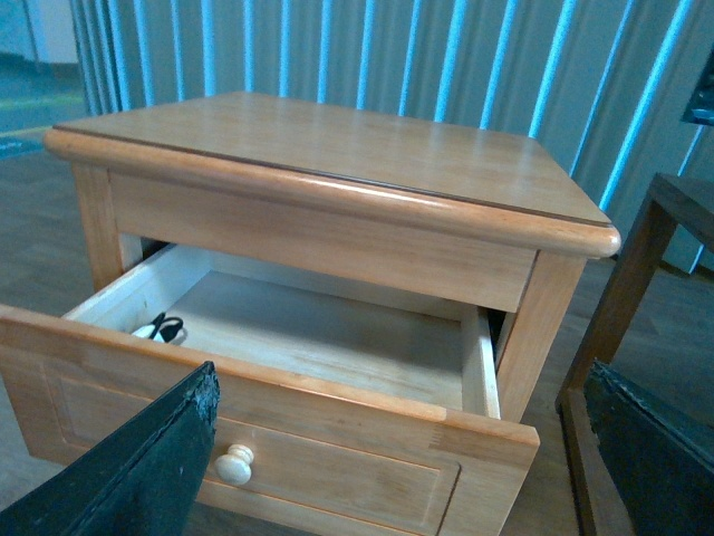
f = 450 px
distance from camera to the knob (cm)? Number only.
29.4
